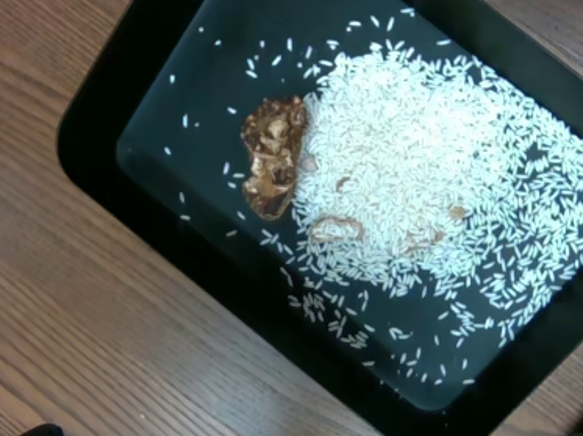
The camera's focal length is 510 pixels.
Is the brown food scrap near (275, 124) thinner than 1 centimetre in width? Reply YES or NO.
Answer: NO.
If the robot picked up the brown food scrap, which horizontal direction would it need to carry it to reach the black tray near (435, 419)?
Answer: right
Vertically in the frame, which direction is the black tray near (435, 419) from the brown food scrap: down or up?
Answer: down
